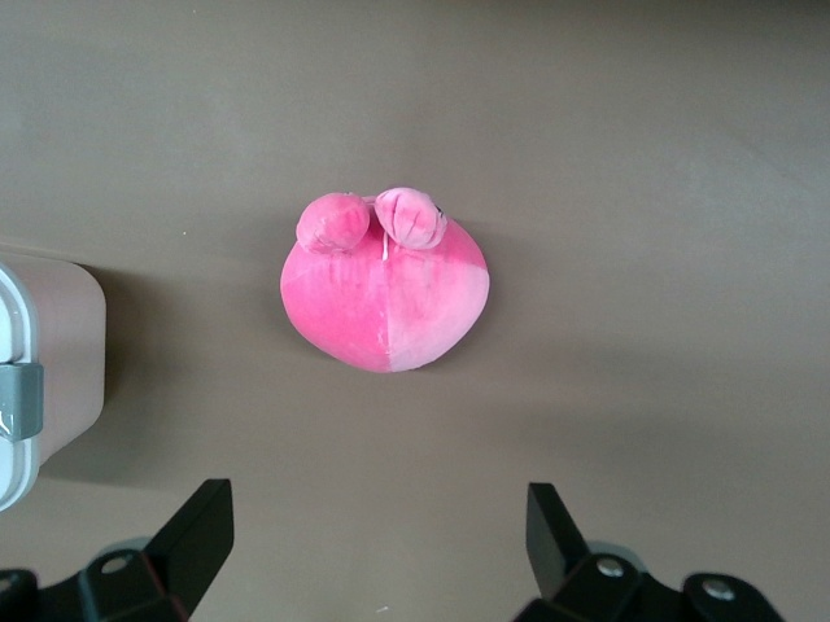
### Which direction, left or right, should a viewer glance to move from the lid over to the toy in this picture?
Right.

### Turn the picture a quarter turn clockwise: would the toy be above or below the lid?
Below.

